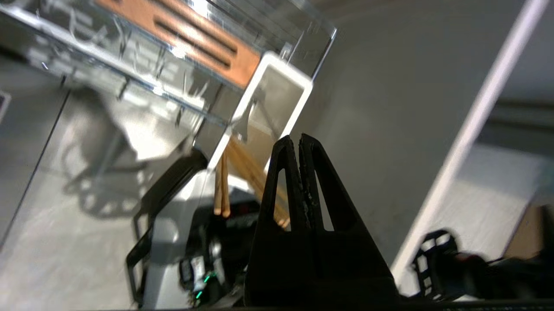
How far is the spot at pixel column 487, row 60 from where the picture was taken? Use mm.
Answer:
224 mm
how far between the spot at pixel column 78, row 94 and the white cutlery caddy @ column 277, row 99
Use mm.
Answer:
684 mm
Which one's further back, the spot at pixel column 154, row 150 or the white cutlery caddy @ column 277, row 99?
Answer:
The spot at pixel column 154, row 150
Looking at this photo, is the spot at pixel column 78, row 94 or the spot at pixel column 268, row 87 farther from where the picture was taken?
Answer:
The spot at pixel column 78, row 94
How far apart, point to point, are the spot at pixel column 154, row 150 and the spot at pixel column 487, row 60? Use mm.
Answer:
855 mm
